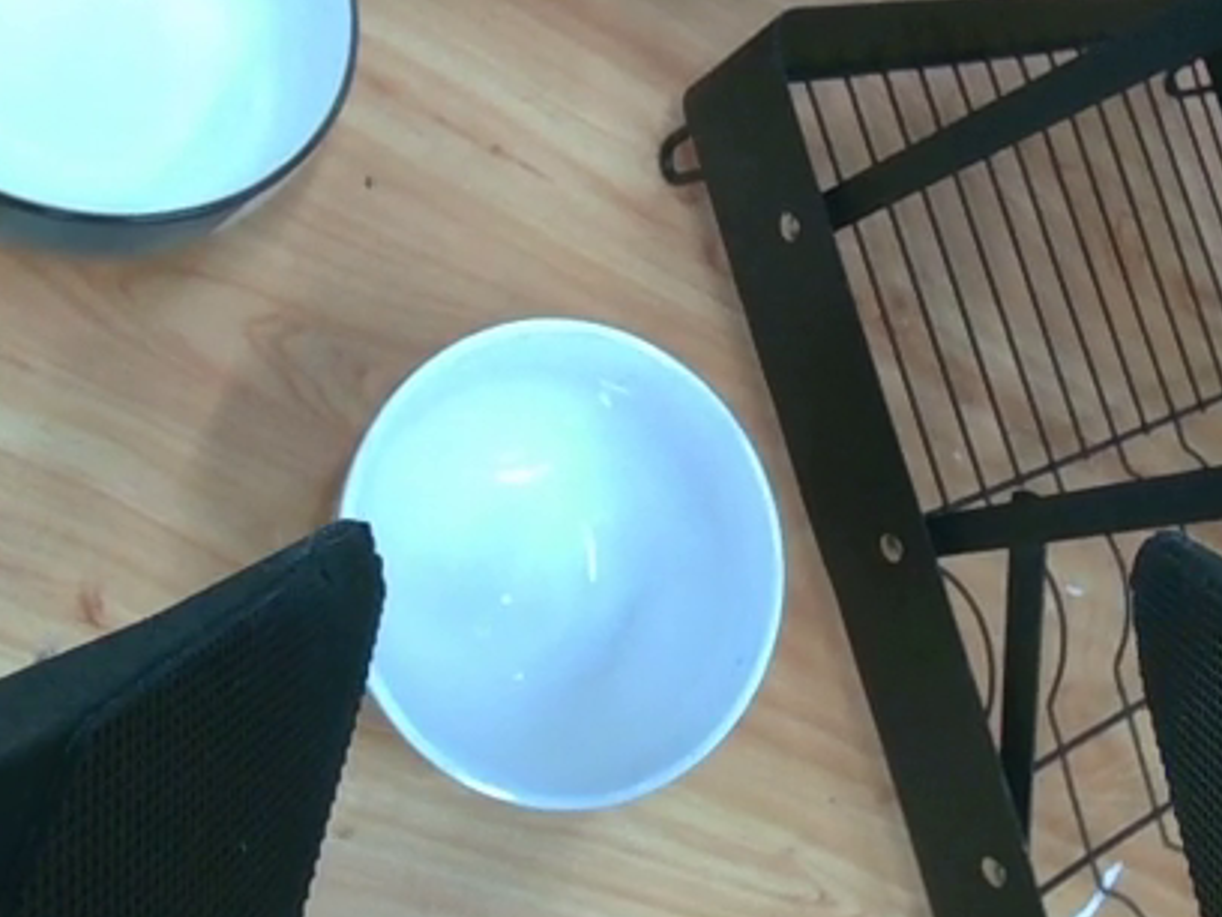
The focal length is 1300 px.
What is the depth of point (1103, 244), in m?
0.53
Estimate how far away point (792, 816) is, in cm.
39.2
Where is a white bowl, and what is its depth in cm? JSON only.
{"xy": [561, 501], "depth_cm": 35.3}
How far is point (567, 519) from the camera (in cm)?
35.4
